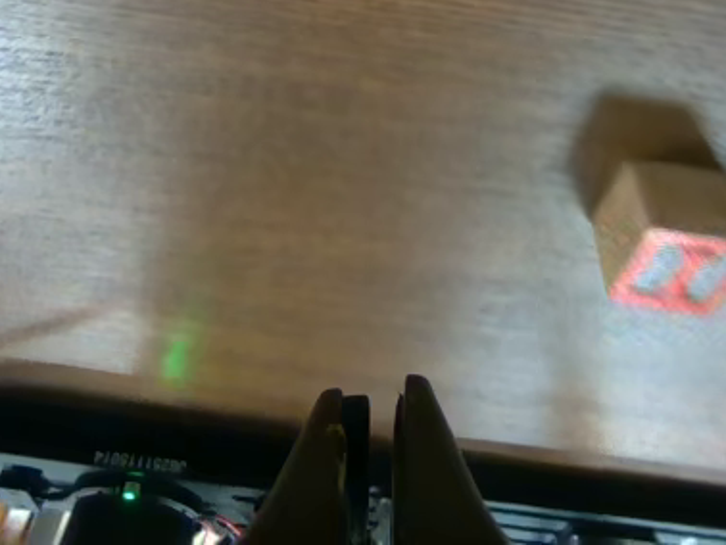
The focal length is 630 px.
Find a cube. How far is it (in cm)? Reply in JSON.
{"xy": [678, 250], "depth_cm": 15.9}
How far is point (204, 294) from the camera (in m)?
0.24
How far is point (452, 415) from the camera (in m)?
0.29
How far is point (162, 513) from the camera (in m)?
0.30
